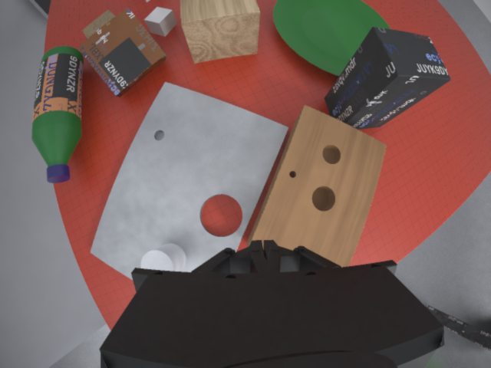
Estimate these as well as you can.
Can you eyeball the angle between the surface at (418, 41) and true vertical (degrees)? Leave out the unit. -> 90
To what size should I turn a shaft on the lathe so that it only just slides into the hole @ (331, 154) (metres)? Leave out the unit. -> 0.02
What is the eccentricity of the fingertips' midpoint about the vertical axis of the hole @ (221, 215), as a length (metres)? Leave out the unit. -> 0.04
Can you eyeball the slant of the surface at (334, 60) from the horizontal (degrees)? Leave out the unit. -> 20
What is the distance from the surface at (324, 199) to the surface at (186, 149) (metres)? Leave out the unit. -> 0.15
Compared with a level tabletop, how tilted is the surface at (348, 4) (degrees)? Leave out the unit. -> 17
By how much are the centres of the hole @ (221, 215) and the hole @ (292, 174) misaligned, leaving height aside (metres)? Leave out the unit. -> 0.07
